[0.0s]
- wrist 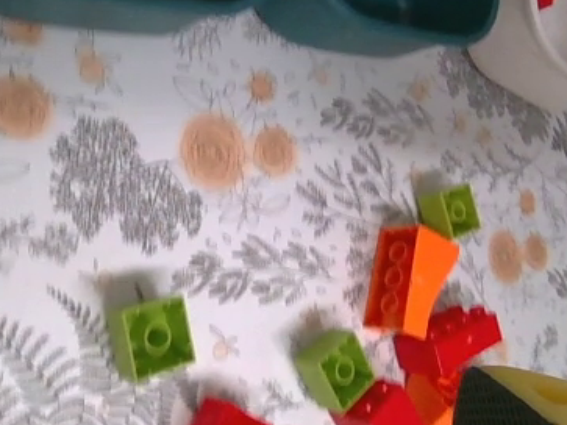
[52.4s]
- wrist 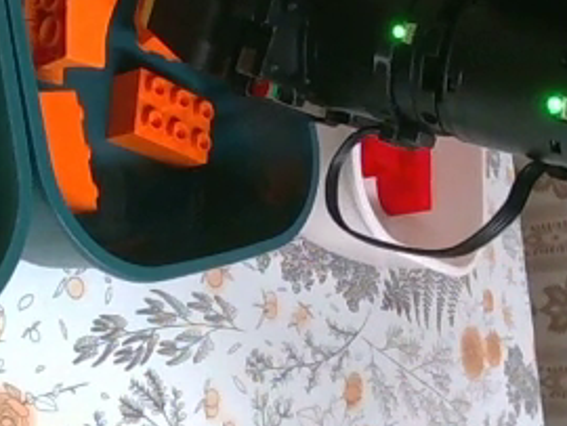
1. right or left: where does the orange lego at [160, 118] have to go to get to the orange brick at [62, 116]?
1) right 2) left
2
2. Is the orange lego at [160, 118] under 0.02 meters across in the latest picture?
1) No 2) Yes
1
